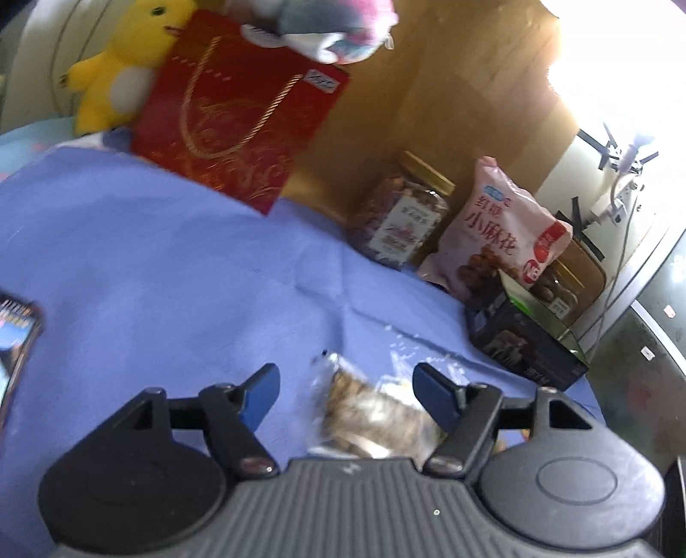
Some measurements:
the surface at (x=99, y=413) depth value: 0.111 meters
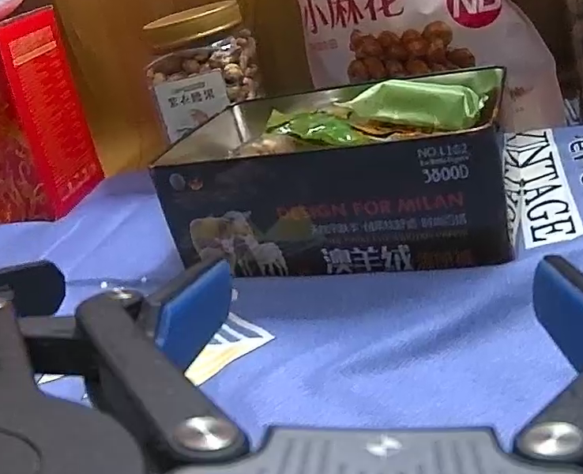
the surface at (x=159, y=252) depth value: 0.431 meters
